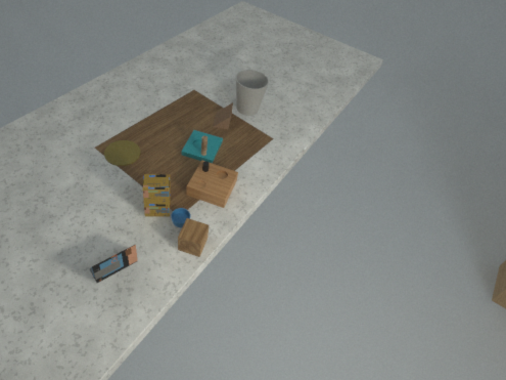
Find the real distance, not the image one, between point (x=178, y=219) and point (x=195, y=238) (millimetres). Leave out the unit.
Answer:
92
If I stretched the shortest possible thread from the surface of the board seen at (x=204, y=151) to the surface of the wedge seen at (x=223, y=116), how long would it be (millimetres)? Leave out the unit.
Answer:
46
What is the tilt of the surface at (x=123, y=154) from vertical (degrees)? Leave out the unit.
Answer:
90
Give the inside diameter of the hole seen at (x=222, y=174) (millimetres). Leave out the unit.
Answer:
26
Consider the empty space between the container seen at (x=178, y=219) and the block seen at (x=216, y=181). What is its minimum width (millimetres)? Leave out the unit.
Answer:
49
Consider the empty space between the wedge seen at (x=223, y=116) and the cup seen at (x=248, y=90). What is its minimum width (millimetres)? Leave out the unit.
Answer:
20
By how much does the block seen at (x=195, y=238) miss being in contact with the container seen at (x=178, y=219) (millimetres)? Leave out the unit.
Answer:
9
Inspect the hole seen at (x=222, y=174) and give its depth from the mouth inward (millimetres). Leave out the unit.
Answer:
8
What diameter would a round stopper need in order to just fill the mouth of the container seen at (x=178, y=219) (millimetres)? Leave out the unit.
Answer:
38
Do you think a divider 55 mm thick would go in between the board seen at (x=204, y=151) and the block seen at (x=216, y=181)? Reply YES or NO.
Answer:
NO
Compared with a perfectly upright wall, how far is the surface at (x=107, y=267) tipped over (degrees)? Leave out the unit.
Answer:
0
